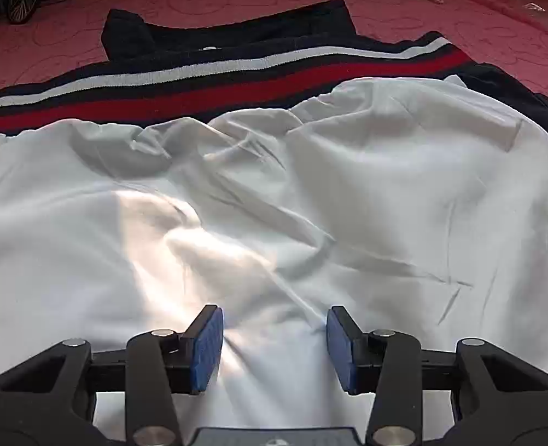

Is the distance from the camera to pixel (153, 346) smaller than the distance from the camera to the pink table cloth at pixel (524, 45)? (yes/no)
yes
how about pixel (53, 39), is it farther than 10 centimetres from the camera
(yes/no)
yes
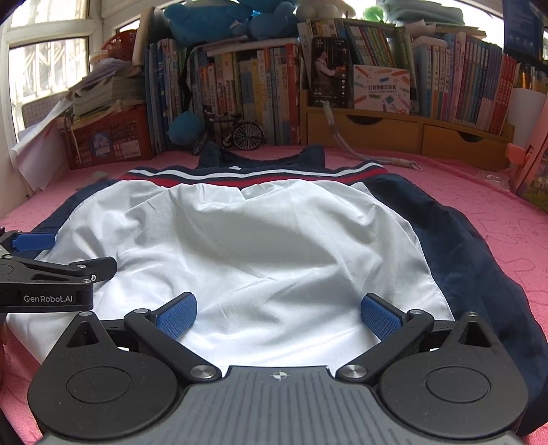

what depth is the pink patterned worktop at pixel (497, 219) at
about 25.5 centimetres
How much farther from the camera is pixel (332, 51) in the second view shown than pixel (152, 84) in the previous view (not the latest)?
22.7 centimetres
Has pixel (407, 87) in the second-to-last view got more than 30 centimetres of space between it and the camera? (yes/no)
no
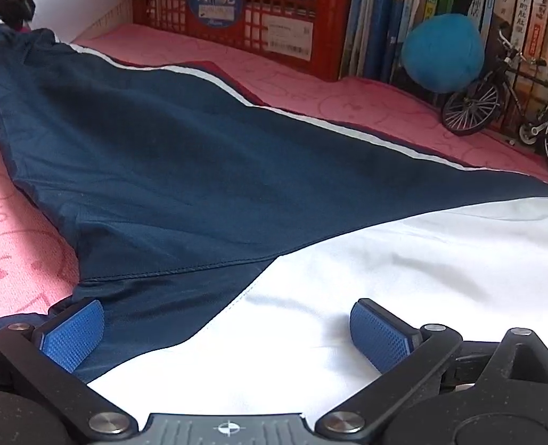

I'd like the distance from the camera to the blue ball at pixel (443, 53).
about 29.4 centimetres
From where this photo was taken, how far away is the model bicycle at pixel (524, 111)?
about 30.3 centimetres
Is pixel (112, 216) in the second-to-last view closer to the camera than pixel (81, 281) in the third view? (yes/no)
no
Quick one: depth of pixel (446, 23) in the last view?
about 28.7 centimetres
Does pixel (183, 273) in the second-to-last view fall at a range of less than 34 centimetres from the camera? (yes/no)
yes
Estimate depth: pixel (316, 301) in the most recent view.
about 15.4 centimetres
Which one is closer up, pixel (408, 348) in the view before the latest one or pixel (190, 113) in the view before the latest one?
pixel (408, 348) in the view before the latest one
